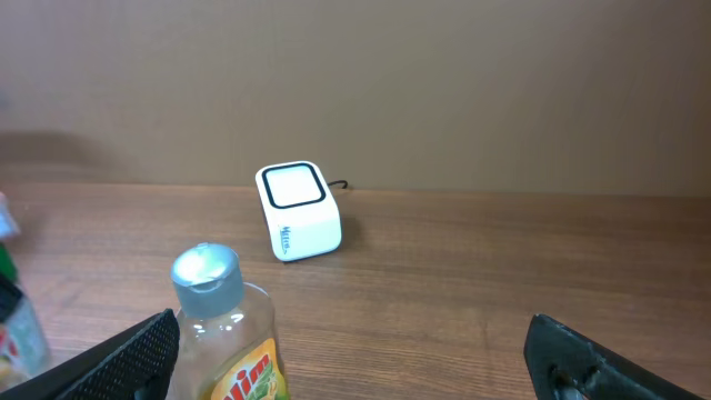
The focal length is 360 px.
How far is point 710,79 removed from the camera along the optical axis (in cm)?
48.8

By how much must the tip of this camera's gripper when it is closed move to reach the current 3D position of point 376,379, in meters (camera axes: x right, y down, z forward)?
(0.020, 0.114, 0.201)

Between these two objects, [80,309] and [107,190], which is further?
[107,190]

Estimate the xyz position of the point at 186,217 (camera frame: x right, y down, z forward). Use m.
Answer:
(-0.266, 0.029, 0.576)

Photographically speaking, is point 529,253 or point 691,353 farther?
point 529,253

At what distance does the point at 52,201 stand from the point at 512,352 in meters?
0.777

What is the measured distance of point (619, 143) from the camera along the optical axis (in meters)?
0.542

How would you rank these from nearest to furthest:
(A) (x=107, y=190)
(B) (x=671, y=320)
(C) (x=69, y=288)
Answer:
(B) (x=671, y=320) < (C) (x=69, y=288) < (A) (x=107, y=190)

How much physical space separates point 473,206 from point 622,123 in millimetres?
246

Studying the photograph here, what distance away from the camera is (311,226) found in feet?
1.457

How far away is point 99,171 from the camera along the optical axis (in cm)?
71.5

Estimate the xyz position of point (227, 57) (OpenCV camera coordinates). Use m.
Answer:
(-0.200, -0.228, 0.576)

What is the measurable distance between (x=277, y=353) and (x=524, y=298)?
0.917 ft

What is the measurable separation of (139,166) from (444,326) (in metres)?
0.639

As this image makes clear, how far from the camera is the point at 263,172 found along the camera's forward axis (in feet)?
1.623

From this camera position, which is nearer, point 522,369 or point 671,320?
point 522,369

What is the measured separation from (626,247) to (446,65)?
342 millimetres

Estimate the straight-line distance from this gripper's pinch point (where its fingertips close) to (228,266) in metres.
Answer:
0.098

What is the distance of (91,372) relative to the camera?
64mm

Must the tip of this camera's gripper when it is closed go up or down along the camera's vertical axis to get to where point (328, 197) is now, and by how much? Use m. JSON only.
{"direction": "up", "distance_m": 0.038}

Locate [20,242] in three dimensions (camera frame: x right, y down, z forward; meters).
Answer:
(-0.483, 0.063, 0.520)

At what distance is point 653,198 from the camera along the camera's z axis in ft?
1.870

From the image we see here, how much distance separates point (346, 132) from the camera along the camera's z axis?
60.1 centimetres

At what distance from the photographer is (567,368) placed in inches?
3.04

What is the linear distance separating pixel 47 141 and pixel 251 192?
0.433 m

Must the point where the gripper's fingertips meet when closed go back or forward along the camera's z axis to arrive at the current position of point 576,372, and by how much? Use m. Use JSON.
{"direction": "back", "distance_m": 0.020}

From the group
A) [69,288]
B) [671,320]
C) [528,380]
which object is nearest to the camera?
[528,380]
